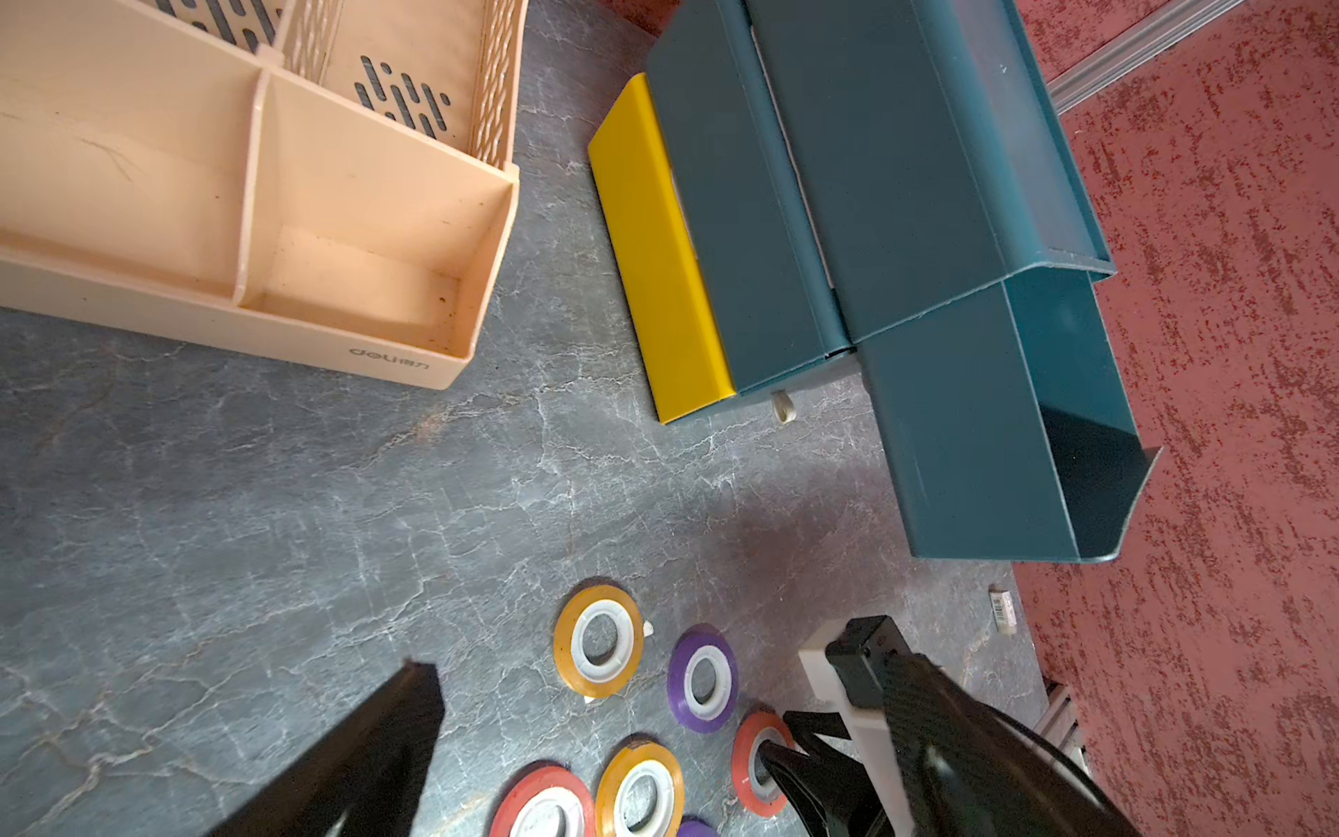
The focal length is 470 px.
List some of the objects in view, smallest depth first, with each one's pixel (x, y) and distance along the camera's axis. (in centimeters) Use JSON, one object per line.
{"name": "beige plastic organizer", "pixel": [330, 184], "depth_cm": 19.5}
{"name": "red tape roll", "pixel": [549, 785], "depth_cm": 23.1}
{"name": "yellow tape roll", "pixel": [588, 679], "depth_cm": 25.5}
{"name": "yellow tape roll", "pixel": [653, 761], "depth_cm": 26.5}
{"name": "purple tape roll", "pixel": [696, 646], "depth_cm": 30.1}

